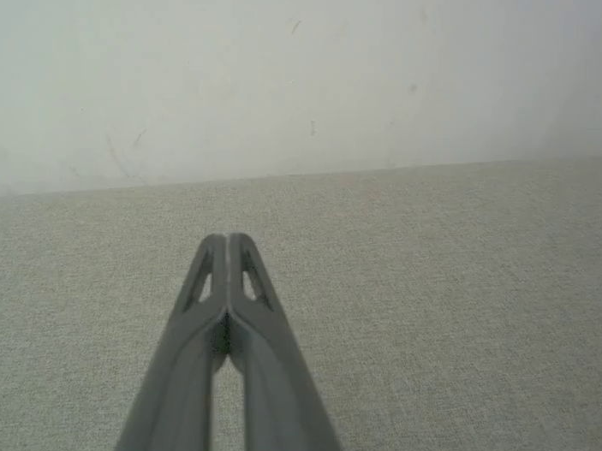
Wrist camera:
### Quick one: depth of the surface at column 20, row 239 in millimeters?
334mm

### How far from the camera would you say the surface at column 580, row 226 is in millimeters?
373mm

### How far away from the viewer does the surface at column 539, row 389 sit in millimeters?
245mm

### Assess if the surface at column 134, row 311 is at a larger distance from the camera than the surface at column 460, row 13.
no

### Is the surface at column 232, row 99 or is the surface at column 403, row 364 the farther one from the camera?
the surface at column 232, row 99

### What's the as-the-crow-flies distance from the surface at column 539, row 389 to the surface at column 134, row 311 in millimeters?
242mm

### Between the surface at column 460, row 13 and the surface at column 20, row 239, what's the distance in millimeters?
529mm

